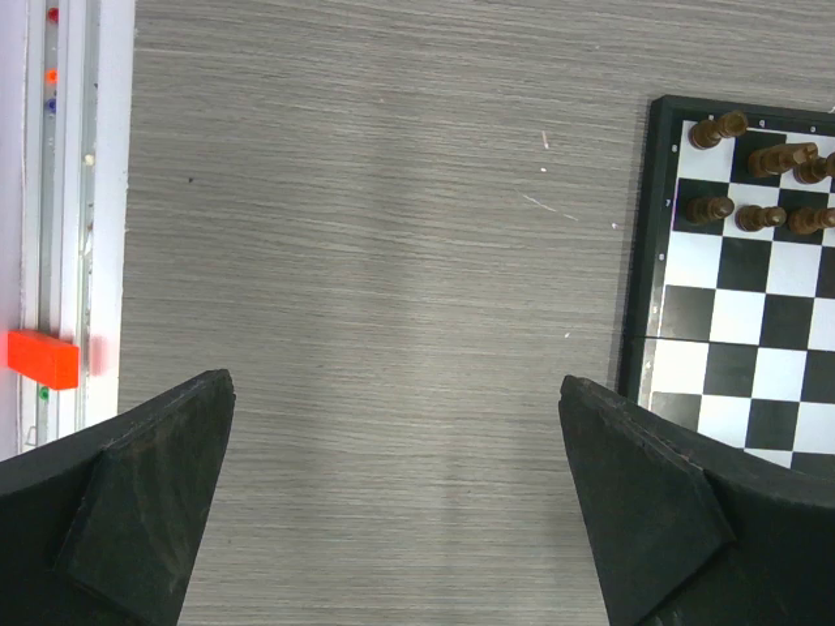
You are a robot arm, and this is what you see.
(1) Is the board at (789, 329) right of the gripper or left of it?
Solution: right
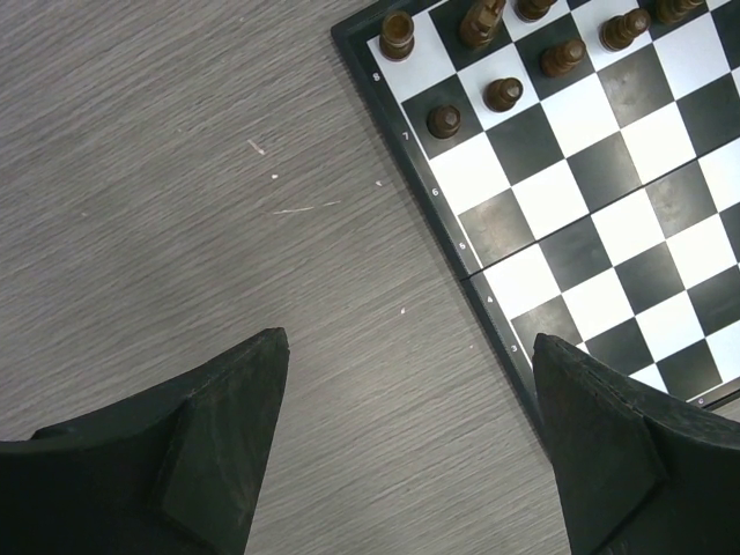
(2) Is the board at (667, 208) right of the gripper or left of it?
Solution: right
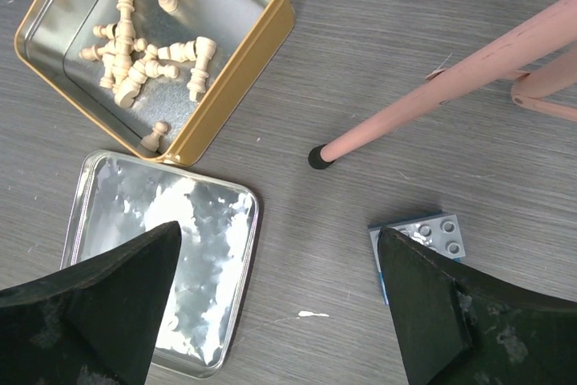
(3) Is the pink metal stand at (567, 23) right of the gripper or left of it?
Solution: right
